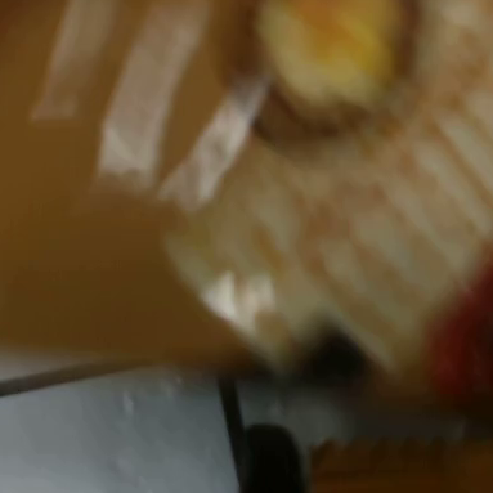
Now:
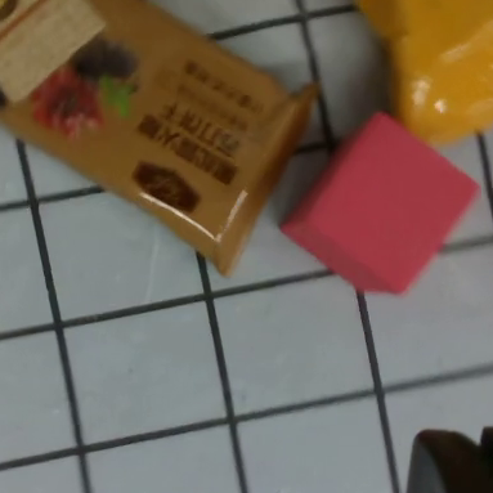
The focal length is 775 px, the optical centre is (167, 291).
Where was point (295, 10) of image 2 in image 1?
out of view
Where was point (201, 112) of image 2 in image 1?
out of view
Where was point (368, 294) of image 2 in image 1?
out of view
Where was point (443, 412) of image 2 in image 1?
out of view
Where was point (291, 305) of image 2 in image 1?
out of view
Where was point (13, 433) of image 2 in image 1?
out of view
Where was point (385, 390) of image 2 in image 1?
out of view
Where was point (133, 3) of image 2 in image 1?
out of view
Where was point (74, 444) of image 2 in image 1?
out of view
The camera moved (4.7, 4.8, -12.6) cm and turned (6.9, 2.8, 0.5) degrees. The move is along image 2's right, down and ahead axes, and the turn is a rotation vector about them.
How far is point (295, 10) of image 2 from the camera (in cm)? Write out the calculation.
Match in image 1: out of view, so can't triangulate
Depth by eye ≈ 25.8 cm
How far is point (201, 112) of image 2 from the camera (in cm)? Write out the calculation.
Match in image 1: out of view, so can't triangulate
Depth by eye ≈ 24.0 cm
